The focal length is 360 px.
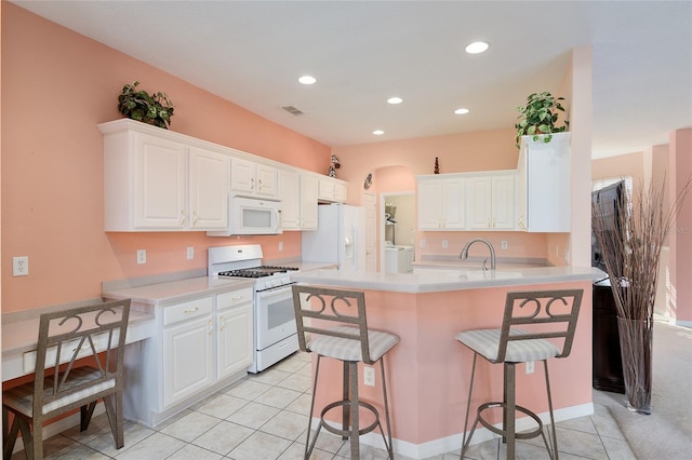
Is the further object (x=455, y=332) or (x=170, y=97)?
(x=170, y=97)

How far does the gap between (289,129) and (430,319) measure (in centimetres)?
355

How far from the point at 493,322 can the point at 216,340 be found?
6.90ft

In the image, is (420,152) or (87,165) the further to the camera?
(420,152)

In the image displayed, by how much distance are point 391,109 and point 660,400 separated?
3.56 metres

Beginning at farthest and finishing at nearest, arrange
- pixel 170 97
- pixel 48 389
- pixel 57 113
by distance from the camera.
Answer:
pixel 170 97 → pixel 57 113 → pixel 48 389

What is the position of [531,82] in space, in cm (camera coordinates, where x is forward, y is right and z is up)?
(334, 170, 136)

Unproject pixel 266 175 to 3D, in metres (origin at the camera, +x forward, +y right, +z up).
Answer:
(3.96, -0.87, 0.60)

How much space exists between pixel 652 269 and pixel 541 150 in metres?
1.15

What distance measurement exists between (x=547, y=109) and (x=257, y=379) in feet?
11.0

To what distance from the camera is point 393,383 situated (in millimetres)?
2201

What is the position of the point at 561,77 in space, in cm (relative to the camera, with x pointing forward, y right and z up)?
(321, 191, 135)

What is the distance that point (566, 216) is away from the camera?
2811mm

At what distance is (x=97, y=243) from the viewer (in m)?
2.68

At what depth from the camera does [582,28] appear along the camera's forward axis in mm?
2471

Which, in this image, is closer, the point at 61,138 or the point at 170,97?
the point at 61,138

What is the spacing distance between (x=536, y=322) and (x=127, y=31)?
316 cm

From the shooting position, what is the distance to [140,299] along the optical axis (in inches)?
100

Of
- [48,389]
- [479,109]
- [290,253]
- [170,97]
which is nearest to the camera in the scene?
[48,389]

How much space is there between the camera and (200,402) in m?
2.85

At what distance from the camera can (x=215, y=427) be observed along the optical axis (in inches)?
98.3

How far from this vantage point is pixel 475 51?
2.77m

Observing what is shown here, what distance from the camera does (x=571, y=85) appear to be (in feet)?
9.09
